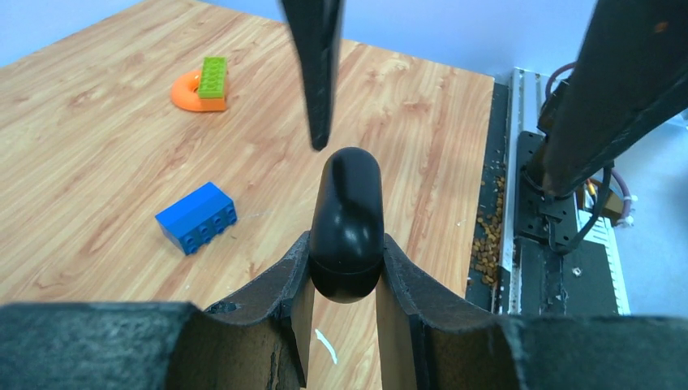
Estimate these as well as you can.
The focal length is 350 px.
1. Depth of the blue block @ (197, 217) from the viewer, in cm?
33.7 cm
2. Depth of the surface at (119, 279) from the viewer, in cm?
32.2 cm
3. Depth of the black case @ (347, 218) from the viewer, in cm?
11.5 cm
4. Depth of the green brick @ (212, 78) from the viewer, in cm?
49.5 cm
